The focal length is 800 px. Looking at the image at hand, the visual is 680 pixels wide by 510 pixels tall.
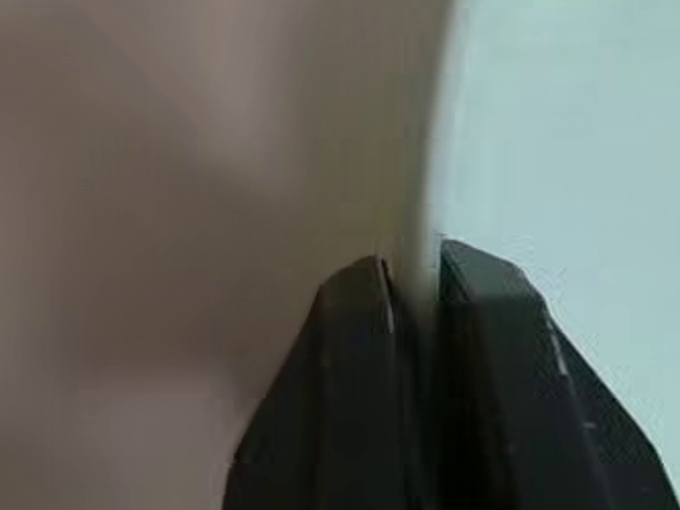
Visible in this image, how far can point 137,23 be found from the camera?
103 mm

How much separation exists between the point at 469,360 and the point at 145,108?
0.184 ft

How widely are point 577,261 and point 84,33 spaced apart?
7.2 cm

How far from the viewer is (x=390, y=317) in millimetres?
75

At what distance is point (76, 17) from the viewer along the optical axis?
9.9 cm

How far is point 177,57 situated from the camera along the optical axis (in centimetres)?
10.6

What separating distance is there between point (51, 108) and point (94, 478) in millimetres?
45

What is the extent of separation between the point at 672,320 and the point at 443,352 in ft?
0.195

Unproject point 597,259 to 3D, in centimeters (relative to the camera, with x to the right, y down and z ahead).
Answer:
(3.6, 0.1, 11.3)

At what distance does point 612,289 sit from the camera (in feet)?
0.377

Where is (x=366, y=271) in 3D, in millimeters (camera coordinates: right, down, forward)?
(3, 2, 81)

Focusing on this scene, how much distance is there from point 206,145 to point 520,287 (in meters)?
0.048

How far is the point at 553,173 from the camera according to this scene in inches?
4.29

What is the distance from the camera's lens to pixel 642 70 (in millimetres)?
117

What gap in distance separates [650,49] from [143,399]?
0.087m

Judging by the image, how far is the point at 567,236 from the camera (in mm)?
110

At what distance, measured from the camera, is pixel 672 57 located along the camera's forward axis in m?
0.120

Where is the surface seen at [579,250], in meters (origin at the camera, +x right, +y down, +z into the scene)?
(0.033, -0.001, 0.112)
